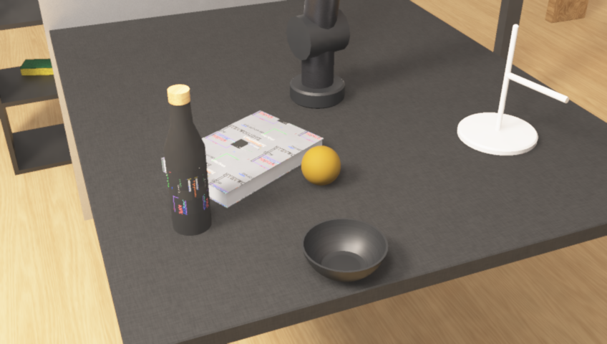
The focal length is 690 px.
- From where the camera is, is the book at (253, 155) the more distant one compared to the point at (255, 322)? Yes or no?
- yes
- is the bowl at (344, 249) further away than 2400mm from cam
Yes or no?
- no
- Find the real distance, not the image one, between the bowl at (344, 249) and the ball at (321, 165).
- Just about 169mm.
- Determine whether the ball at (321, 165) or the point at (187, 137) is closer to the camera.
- Looks like the point at (187, 137).
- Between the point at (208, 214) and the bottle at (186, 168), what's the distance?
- I get 101mm.
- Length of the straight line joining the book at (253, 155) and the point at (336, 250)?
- Around 269mm, point to point.
